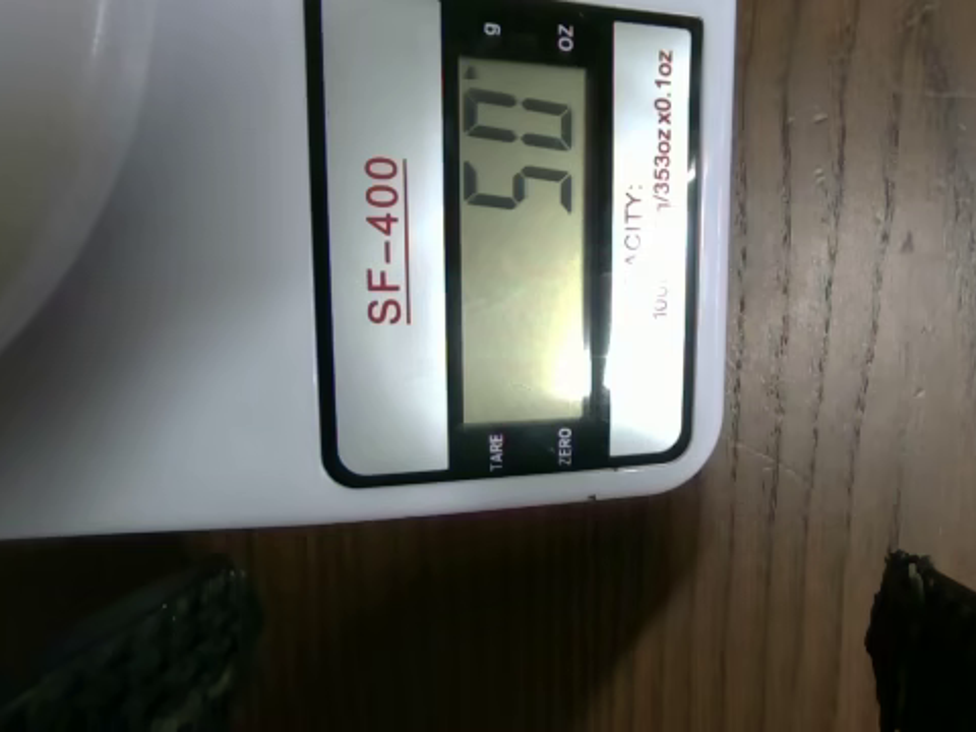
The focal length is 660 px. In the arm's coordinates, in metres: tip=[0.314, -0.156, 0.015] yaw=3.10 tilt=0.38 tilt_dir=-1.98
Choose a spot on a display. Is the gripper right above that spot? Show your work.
Display: at (519, 98)
Going straight down, the gripper lands at: (545, 534)
Gap right in the image ≈ -0.006 m
Gap up in the image ≈ 0.072 m
Image right, in the arm's axes = (cos(yaw), sin(yaw)) = (cos(3.10), sin(3.10)) = (-0.999, 0.042)
Image up, in the arm's axes = (-sin(yaw), cos(yaw)) = (-0.042, -0.999)
Move = gap right * image right + gap up * image up = -0.006 * (-0.999, 0.042) + 0.072 * (-0.042, -0.999) = (0.003, -0.072) m
New position = tip + move = (0.314, -0.156) + (0.003, -0.072) = (0.317, -0.228) m
Length of the move = sqrt(0.003^2 + (-0.072)^2) = 0.072 m
Lined up (within 0.02 m)? 0.072 >= 0.02, so no
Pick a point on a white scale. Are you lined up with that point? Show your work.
White scale: at (379, 324)
Going straight down, the gripper lands at: (545, 534)
Gap right in the image ≈ -0.026 m
Gap up in the image ≈ 0.040 m
Image right, in the arm's axes = (cos(yaw), sin(yaw)) = (cos(3.10), sin(3.10)) = (-0.999, 0.042)
Image up, in the arm's axes = (-sin(yaw), cos(yaw)) = (-0.042, -0.999)
Move = gap right * image right + gap up * image up = -0.026 * (-0.999, 0.042) + 0.040 * (-0.042, -0.999) = (0.024, -0.041) m
New position = tip + move = (0.314, -0.156) + (0.024, -0.041) = (0.338, -0.197) m
Length of the move = sqrt(0.024^2 + (-0.041)^2) = 0.048 m
Lined up (within 0.02 m)? 0.048 >= 0.02, so no
